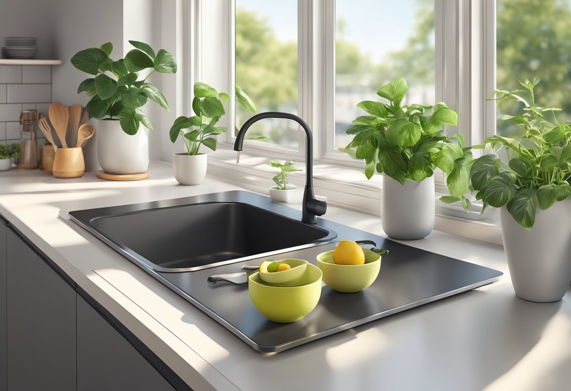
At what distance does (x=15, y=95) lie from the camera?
9.38ft

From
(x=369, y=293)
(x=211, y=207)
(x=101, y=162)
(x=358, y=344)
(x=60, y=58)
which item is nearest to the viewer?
(x=358, y=344)

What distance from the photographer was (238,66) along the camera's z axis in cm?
266

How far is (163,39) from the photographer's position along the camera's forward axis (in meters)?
2.72

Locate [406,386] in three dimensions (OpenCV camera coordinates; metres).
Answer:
(0.15, 0.24, 0.72)

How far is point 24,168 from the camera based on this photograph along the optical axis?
2.63 m

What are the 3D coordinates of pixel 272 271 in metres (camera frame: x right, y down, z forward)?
(-0.02, 0.12, 0.92)

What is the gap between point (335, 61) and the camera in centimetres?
209

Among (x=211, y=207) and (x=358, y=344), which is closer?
(x=358, y=344)

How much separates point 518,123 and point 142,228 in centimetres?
109

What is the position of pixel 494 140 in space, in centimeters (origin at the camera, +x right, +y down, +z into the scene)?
(38, -10, 104)

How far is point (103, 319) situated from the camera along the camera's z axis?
1.09 metres

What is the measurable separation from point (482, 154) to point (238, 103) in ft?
4.52

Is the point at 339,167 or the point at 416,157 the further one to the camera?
the point at 339,167

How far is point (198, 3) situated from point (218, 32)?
6.4 inches

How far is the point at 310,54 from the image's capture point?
2.12m

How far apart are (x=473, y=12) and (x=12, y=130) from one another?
235cm

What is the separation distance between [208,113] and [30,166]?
1054 millimetres

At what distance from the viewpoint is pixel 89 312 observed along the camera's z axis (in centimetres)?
116

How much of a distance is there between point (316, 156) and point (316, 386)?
1.52 meters

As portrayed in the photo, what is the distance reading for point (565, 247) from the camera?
0.96 m

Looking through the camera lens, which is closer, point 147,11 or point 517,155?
point 517,155

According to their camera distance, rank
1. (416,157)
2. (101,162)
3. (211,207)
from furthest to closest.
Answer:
1. (101,162)
2. (211,207)
3. (416,157)
